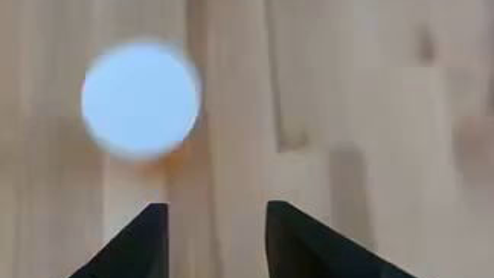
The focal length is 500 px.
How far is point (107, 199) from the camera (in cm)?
24.4
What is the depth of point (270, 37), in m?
0.262
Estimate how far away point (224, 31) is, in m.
0.263
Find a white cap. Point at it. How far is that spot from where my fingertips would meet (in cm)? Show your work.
Where the fingertips would meet: at (227, 227), depth ≈ 10.9 cm
White cap: at (141, 92), depth ≈ 18.8 cm
Forward = object depth − fingertip depth = 18.8 − 10.9 = 7.9 cm
Right of the fingertips ≈ -2.5 cm
Down from the fingertips ≈ -3.7 cm
Total distance = √(forward² + right² + down²) = √(7.9² + (-2.5)² + (-3.7)²) = 9.1 cm
